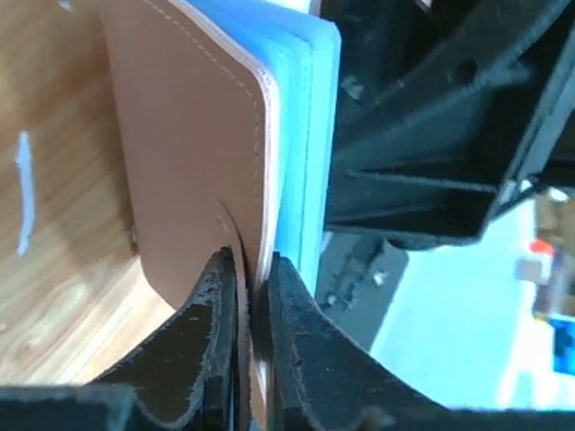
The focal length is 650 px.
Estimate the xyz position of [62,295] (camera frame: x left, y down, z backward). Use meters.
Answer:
(0.067, 0.024, -0.190)

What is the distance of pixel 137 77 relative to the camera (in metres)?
0.16

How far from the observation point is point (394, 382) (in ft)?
0.27

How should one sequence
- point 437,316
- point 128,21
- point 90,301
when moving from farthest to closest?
point 437,316 → point 90,301 → point 128,21

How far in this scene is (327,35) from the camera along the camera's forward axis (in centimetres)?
13.3

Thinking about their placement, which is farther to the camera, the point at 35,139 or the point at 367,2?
the point at 367,2

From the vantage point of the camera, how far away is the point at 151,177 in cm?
17.6

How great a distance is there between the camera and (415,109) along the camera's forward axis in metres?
0.18

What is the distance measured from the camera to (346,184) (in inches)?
7.95

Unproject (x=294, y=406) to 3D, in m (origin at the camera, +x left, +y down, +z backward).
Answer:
(-0.001, 0.020, -0.070)

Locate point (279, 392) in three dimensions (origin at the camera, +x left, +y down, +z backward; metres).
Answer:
(0.001, 0.021, -0.076)

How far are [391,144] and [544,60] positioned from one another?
0.155 ft

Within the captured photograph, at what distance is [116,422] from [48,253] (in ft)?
0.54

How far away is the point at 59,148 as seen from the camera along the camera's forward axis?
7.20 inches

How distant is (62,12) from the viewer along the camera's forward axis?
7.00 inches

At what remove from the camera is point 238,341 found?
94 millimetres

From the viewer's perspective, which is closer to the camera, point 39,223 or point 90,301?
point 39,223

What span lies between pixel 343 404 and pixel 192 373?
0.81 inches

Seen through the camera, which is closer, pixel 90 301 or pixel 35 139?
pixel 35 139

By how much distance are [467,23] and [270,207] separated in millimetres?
83

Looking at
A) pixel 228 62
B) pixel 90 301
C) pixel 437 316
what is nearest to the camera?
pixel 228 62

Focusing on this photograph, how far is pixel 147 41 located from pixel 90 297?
0.09 meters

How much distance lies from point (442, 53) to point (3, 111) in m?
0.12
